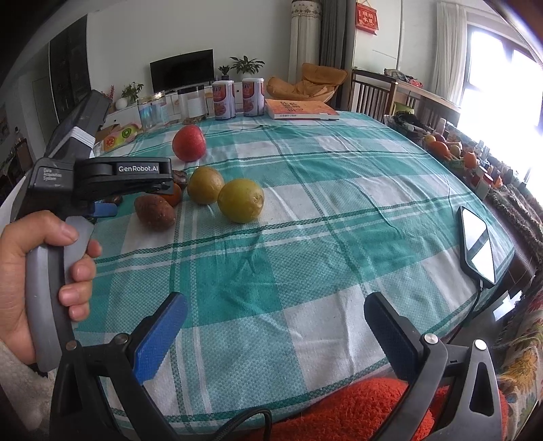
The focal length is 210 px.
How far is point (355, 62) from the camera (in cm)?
166.0
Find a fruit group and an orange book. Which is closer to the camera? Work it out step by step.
Fruit group: pixel (240, 201), depth ≈ 21.3 cm
Orange book: pixel (280, 109), depth ≈ 53.0 cm
Depths: 21.3 < 53.0
Closer: fruit group
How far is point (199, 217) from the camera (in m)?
0.247
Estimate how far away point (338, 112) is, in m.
0.643
